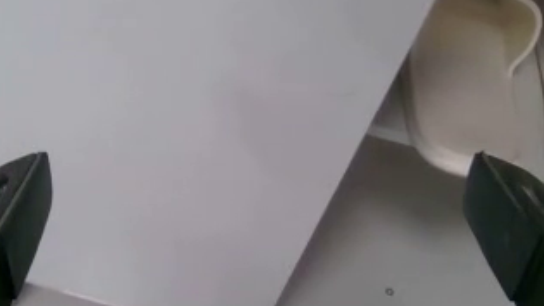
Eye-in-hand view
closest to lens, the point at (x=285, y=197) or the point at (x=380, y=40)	the point at (x=380, y=40)
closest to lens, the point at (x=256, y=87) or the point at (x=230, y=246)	the point at (x=256, y=87)
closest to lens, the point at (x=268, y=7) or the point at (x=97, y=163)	the point at (x=268, y=7)
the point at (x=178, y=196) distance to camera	0.331 metres
